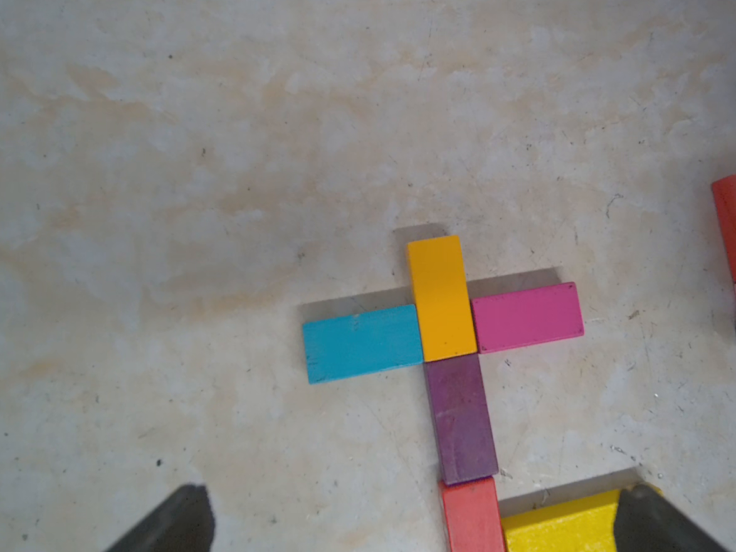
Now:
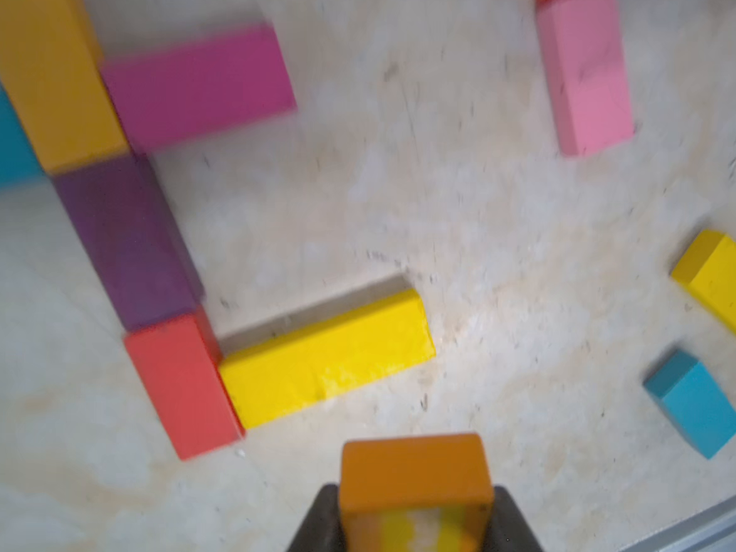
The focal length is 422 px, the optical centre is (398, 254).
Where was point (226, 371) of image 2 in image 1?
[509, 534]
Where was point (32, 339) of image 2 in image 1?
[366, 481]
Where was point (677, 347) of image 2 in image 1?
out of view
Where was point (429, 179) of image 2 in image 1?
[659, 394]
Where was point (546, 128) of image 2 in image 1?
out of view
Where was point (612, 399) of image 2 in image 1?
out of view
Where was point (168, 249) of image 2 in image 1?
[486, 425]
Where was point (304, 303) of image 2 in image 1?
[561, 483]
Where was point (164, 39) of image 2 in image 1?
[495, 282]
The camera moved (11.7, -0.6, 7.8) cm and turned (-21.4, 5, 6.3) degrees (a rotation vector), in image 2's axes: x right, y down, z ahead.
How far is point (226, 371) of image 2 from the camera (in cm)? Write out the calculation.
Match in image 1: (509, 534)
Lens distortion: small, but non-square pixels can throw off triangulation
Estimated depth: about 17.3 cm
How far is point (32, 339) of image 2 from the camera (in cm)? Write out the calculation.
Match in image 1: (366, 481)
Lens distortion: small, but non-square pixels can throw off triangulation
Estimated depth: about 16.8 cm
